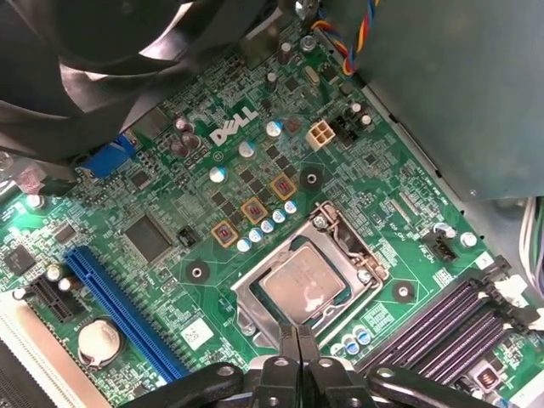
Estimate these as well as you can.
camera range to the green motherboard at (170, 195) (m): 0.165
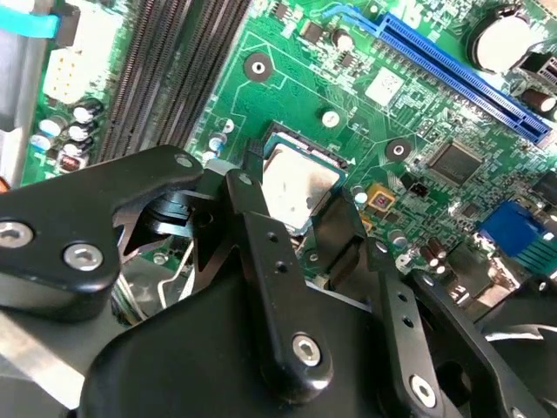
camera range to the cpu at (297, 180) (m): 0.150
